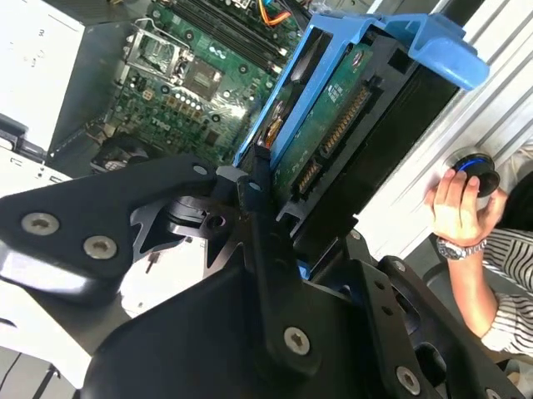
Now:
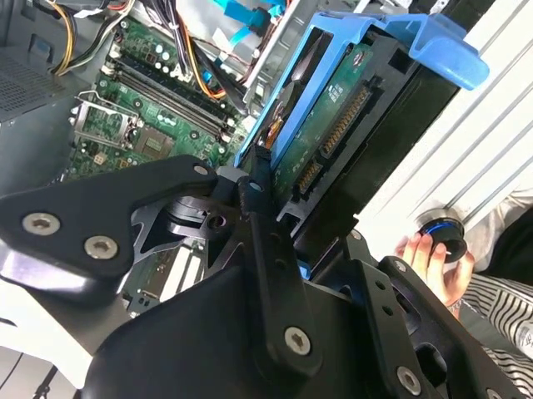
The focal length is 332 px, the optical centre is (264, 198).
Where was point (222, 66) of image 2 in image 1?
out of view
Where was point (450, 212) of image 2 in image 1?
[482, 149]
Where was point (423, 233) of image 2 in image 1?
[456, 170]
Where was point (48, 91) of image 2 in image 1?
[109, 13]
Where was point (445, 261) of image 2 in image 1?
[478, 195]
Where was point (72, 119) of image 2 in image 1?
[126, 48]
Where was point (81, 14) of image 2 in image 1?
out of view
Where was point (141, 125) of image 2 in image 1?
[191, 59]
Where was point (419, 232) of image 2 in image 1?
[452, 168]
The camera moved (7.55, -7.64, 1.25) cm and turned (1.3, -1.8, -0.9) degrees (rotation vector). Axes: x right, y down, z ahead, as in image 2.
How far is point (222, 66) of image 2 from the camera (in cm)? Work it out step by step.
In image 1: out of view, so can't triangulate
Estimated depth ~ 32.8 cm
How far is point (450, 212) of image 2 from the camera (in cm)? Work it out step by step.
In image 1: (482, 149)
Lens distortion: small
With the camera's turn undone = (482, 149) rotated by (-1.3, 1.8, 0.9) degrees = (497, 159)
Shift in y = 159 - 212 = -53 px
Pixels from centre = 159 - 198 = -39 px
Depth = (focal length * move down - pixels from centre * move ahead) / shift = (332 * (-7.64) - (-39) * 1.25) / (-53) = (-2536.48 - (-48.75)) / (-53) = -2487.73 / (-53) = 46.9 cm
